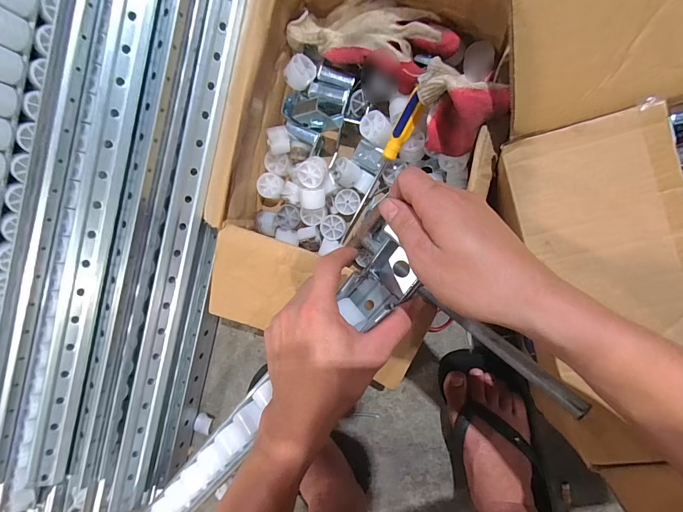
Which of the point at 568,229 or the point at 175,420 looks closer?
the point at 568,229

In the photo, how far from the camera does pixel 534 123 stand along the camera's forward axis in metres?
0.333

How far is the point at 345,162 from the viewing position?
1.506ft

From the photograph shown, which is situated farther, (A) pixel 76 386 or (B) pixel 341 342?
(A) pixel 76 386

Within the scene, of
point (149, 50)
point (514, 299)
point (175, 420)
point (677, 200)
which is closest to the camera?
point (514, 299)

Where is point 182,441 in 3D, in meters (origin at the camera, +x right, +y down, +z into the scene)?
(-0.241, 0.282, 0.536)

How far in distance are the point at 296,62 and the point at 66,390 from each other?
50.1 cm

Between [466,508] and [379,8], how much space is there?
0.665 meters

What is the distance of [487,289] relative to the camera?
202 mm

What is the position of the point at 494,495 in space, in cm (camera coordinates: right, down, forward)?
(17.7, 27.7, 40.9)

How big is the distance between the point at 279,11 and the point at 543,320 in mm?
434

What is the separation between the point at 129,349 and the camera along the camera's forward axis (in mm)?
467

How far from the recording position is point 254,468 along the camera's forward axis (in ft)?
0.840

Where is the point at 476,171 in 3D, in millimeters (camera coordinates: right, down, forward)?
(139, -88, 365)

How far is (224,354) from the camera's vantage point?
544 mm

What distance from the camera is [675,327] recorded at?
311 mm

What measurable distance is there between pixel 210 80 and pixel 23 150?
0.747 ft

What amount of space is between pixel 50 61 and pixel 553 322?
549 mm

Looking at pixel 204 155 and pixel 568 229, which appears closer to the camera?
pixel 568 229

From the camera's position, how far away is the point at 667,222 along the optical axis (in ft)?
1.029

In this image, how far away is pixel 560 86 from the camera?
1.038ft

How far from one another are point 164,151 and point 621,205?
494 mm

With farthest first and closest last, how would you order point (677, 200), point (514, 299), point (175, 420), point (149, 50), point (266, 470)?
point (175, 420), point (149, 50), point (677, 200), point (266, 470), point (514, 299)
